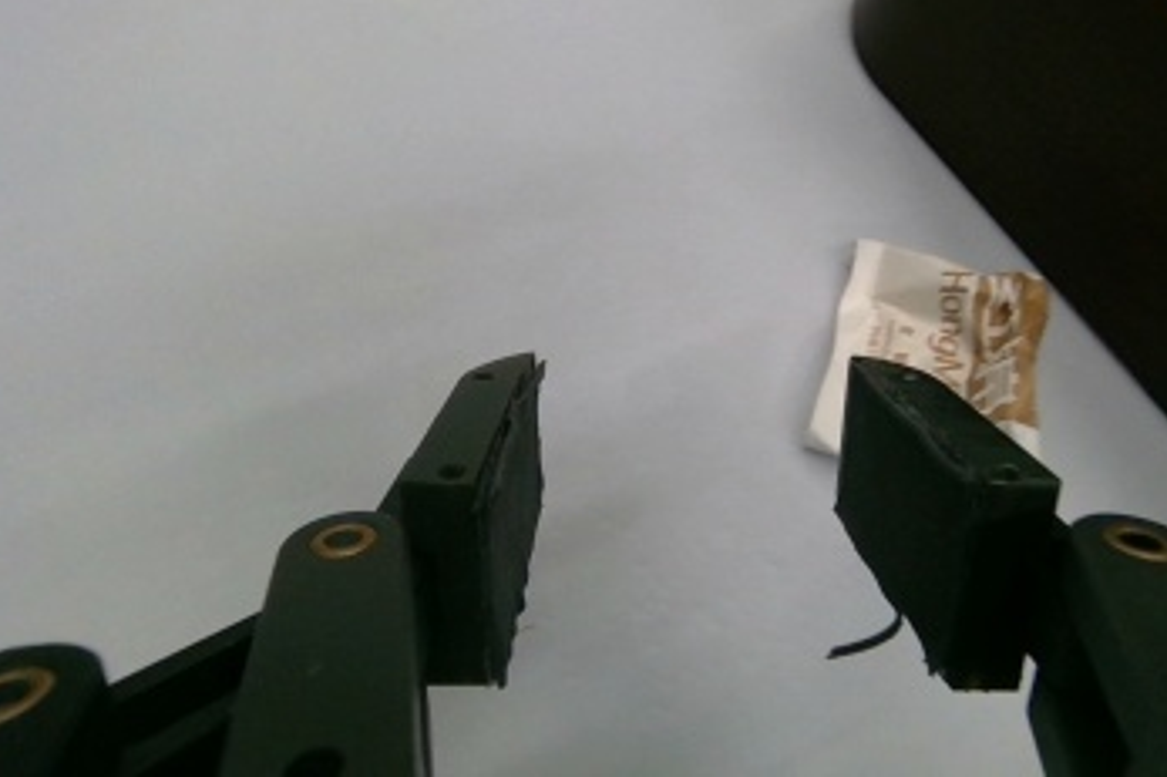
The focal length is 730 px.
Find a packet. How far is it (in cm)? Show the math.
Pixel: (929, 348)
Opposite edges: (831, 345), (1036, 360)
Apparent size = sqrt((1036 - 831)^2 + (360 - 345)^2) = 206 px
True size: about 4.0 cm
Distance = focal length * true size / apparent size = 730 * 4.0 / 206 = 14.2 cm
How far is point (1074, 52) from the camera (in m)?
0.146
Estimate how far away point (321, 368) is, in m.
0.144
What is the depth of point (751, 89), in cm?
19.2
